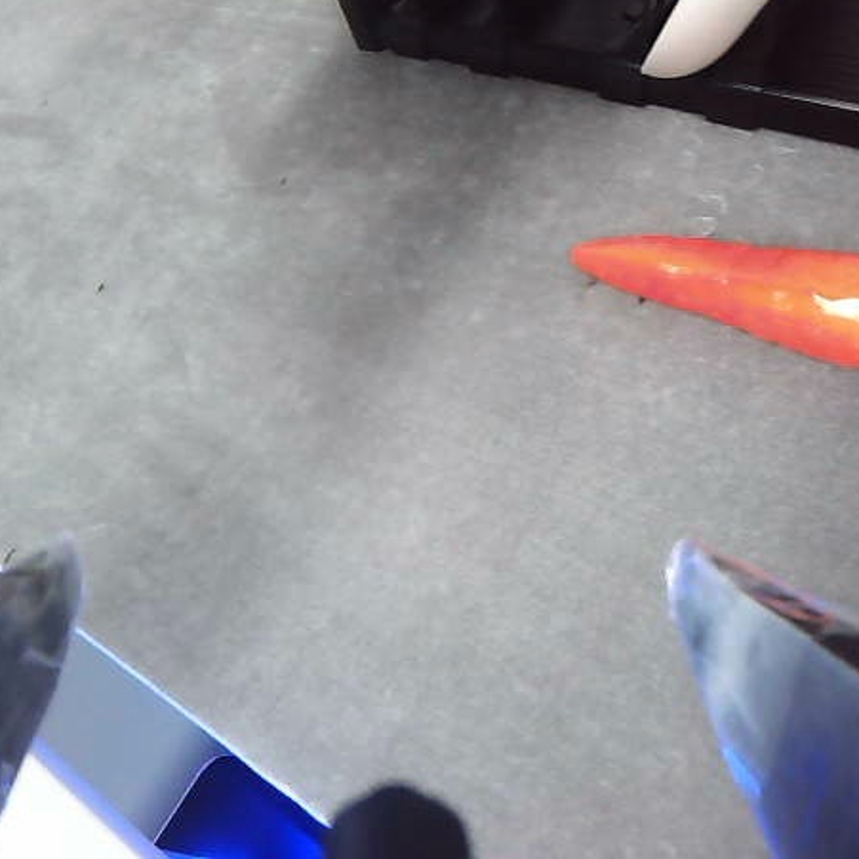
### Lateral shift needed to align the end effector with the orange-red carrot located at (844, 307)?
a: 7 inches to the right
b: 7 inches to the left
a

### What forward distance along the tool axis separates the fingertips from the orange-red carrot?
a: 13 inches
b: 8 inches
b

